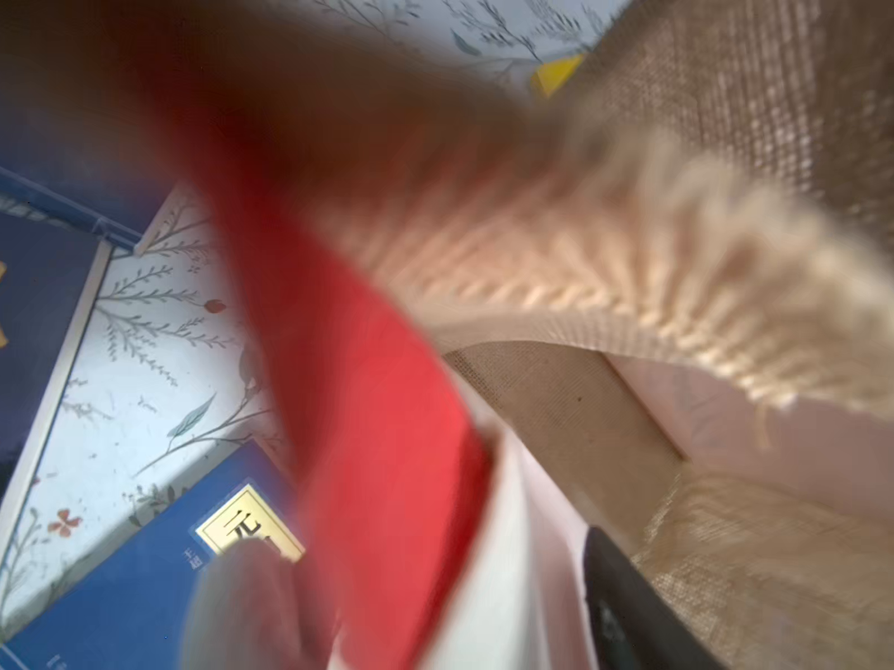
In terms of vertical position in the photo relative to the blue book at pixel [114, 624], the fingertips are further up.
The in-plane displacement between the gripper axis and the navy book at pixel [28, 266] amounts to 20.0 centimetres left and 3.6 centimetres up.
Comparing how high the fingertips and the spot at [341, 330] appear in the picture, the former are lower.
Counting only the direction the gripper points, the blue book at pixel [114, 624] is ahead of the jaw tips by 3.6 centimetres.
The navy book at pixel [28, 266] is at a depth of 17.5 centimetres.
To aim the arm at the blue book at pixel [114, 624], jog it 15.9 centimetres left and 10.2 centimetres down.
